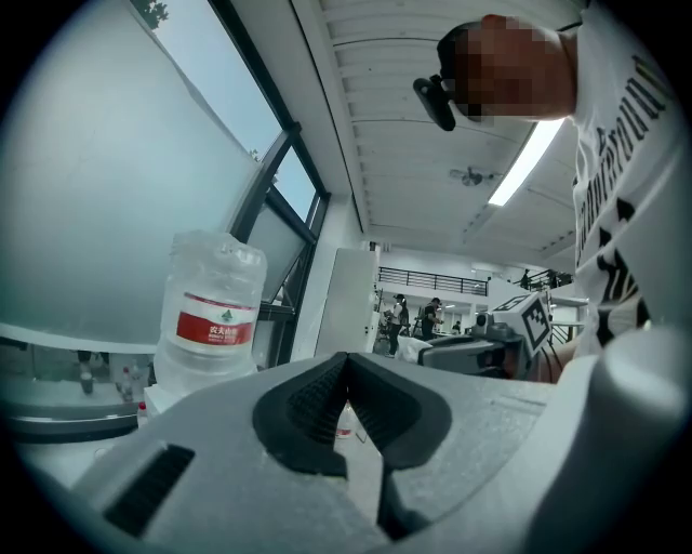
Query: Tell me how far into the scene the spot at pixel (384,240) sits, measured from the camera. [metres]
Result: Close to 3.053 m.
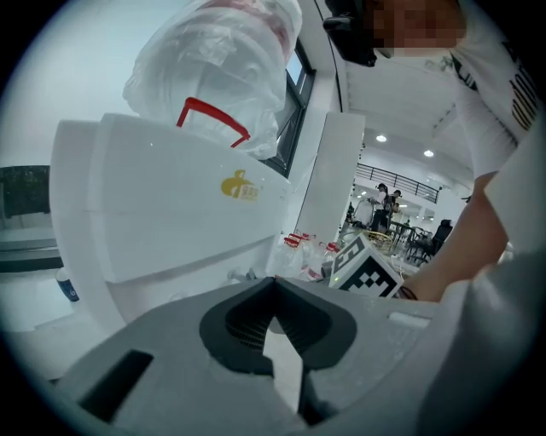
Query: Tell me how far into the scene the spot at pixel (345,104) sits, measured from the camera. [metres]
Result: Close to 1.747 m.
